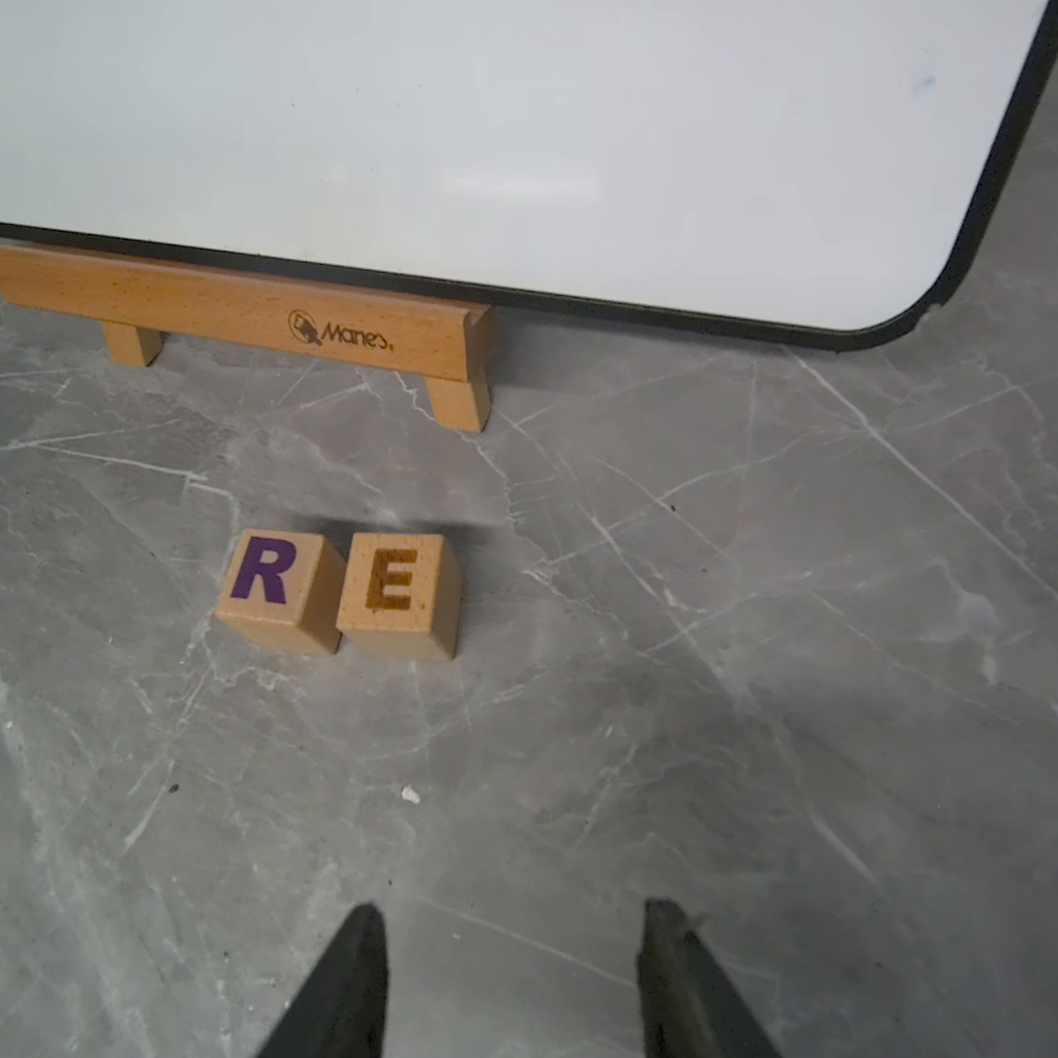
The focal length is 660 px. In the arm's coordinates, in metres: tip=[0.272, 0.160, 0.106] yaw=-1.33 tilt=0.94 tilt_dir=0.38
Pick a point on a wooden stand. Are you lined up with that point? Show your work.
Wooden stand: pixel (147, 297)
Spot straight below the gripper: (555, 933)
Gap right in the picture: about -0.126 m
Gap up in the picture: about 0.177 m
Picture right, in the arm's axes = (cos(yaw), sin(yaw)) = (cos(-1.33), sin(-1.33)) = (0.238, -0.971)
Picture up, in the arm's axes = (-sin(yaw), cos(yaw)) = (0.971, 0.238)
Move = gap right * picture right + gap up * picture up = -0.126 * (0.238, -0.971) + 0.177 * (0.971, 0.238) = (0.142, 0.164) m
Target = tip + move = (0.272, 0.160) + (0.142, 0.164) = (0.414, 0.324) m
Distance to move = sqrt(0.142^2 + 0.164^2) = 0.217 m
Lined up (within 0.02 m)? 0.217 >= 0.02, so no
